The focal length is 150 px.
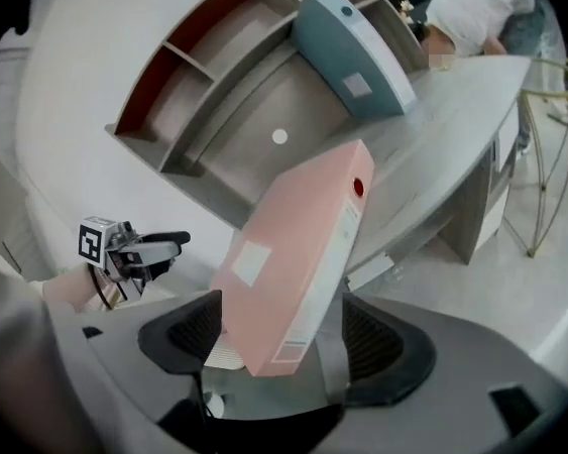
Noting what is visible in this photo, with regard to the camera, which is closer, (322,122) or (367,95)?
(367,95)

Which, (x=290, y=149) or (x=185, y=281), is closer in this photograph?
(x=290, y=149)

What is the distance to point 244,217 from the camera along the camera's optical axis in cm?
55.3

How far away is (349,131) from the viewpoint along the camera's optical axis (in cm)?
37.1

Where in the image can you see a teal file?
(346, 47)

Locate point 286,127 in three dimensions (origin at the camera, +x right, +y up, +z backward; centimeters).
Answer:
(0.9, 34.3, -46.6)

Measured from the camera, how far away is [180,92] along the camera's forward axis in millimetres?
344

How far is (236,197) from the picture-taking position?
0.590 m

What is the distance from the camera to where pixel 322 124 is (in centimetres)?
46.4

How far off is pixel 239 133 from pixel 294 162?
0.225m

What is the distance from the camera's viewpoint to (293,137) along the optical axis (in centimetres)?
48.8

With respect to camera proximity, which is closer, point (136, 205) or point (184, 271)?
point (136, 205)

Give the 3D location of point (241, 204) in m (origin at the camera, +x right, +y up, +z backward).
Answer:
(-0.170, 0.091, -0.592)

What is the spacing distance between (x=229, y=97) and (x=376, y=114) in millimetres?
439

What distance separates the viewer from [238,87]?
1.178ft

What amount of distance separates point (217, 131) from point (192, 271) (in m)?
0.815

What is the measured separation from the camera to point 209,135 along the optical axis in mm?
444

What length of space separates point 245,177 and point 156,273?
44.4 centimetres
